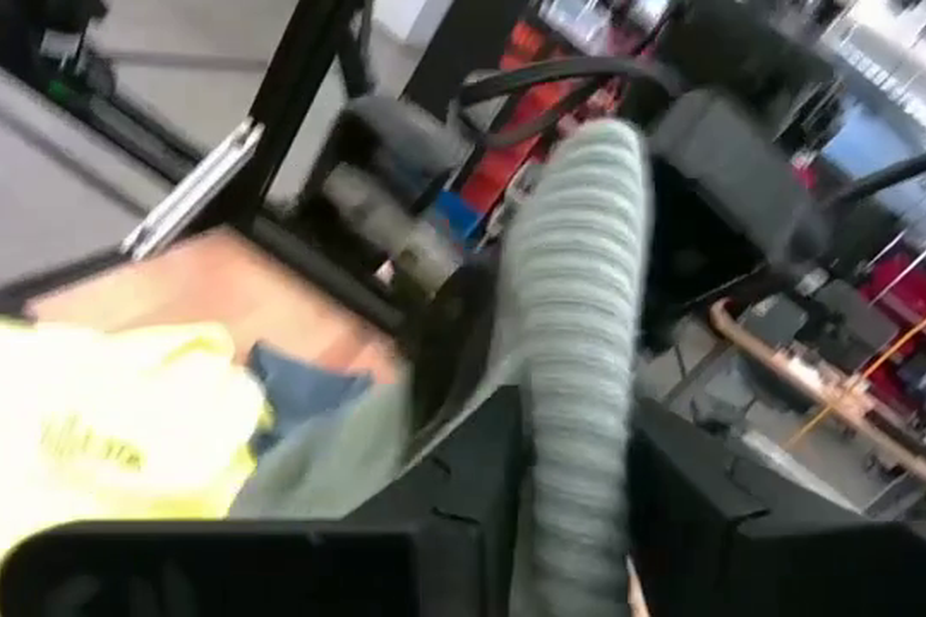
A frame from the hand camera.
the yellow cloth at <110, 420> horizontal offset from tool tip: Left by 21.9 centimetres.
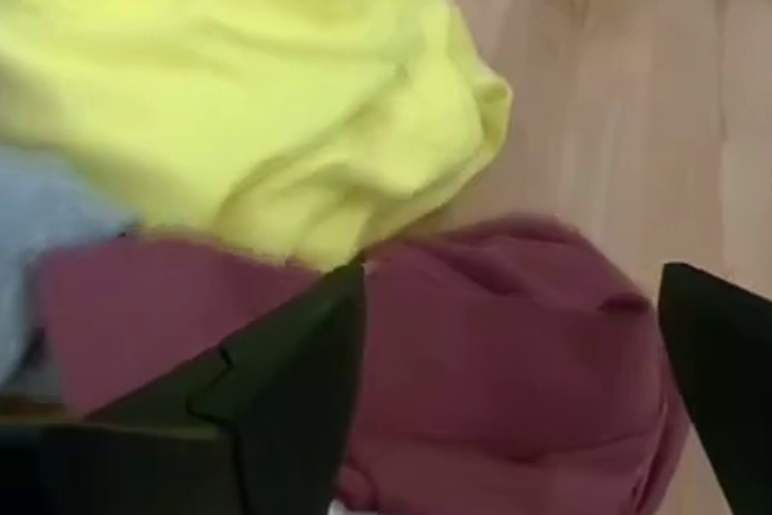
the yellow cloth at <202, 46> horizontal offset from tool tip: Left by 9.2 centimetres.
